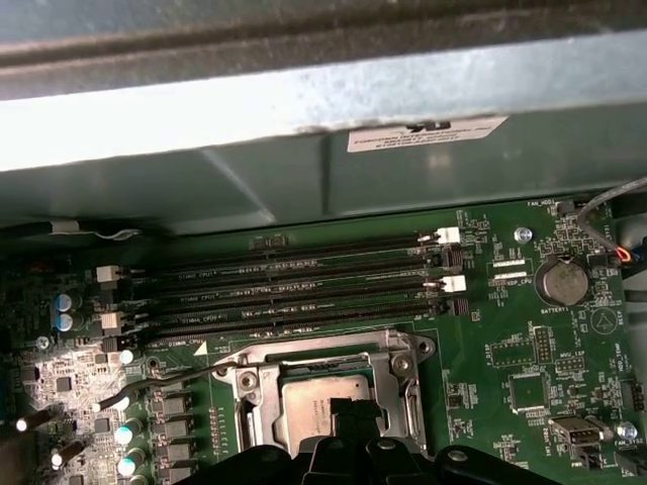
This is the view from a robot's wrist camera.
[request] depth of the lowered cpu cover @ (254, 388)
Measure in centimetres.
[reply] 17.9
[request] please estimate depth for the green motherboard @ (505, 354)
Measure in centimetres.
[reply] 18.4
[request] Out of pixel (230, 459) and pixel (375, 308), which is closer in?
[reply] pixel (230, 459)
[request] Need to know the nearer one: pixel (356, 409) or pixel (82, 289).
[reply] pixel (356, 409)
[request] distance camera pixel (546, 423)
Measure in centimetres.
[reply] 18.2
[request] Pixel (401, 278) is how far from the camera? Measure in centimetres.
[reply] 18.3
